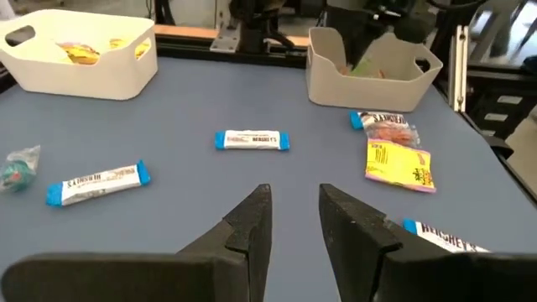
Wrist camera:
Which sideways direction is toward the yellow Sour Patch packet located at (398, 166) for the gripper, left or right?
=> right
Horizontal direction for moving the slim blue-and-white candy bar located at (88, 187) to the yellow Sour Patch packet? (left/right)
=> right
Taking the yellow Sour Patch packet as the fixed target, in which direction, right or left, must the white bin located at (114, 79) travel within the frame?
=> right
From the white bin located at (114, 79), is the yellow Sour Patch packet down or up in the frame?
=> down
Which direction on screen, down or up, brings the slim blue-and-white candy bar to the white bin located at (114, 79)?
=> up
If the gripper moves 9 centimetres forward, will its fingertips undershoot the slim blue-and-white candy bar? Write 1 for yes and 0 for no.
=> 1
